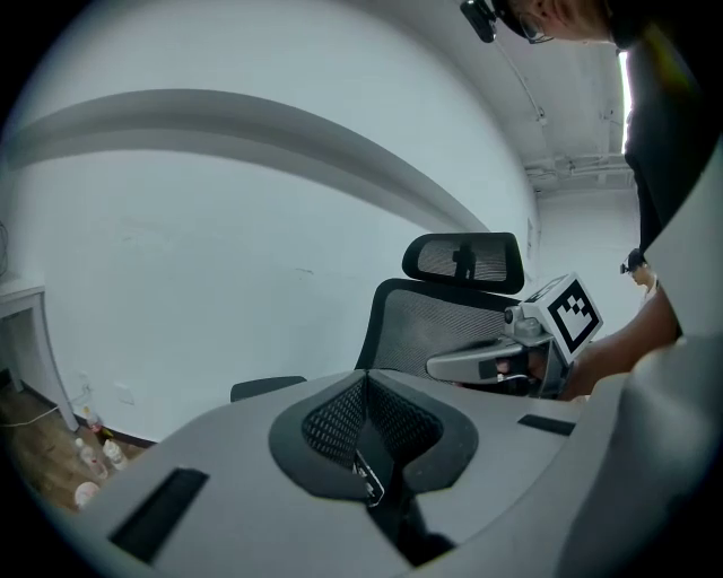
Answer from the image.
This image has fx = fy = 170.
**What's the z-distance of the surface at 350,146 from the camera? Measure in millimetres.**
507

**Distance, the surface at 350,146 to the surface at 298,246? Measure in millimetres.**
412

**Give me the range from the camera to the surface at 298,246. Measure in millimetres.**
564

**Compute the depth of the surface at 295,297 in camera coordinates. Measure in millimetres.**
583

